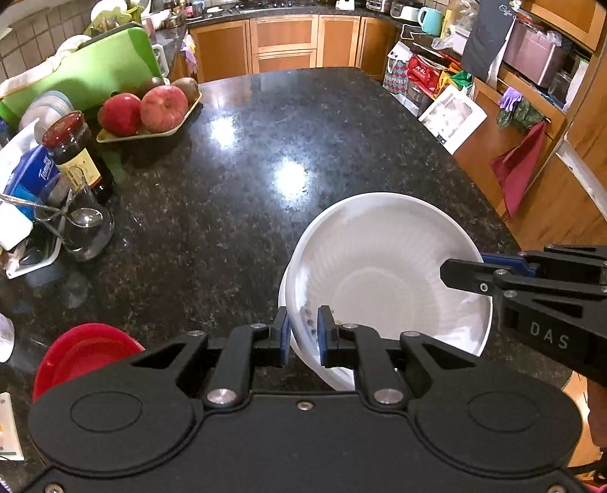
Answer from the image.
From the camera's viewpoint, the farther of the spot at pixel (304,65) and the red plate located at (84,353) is the spot at pixel (304,65).
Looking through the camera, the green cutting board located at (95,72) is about 37.1 cm away.
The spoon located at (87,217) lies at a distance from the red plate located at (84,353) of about 16.3 cm.
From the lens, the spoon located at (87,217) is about 26.8 cm away.
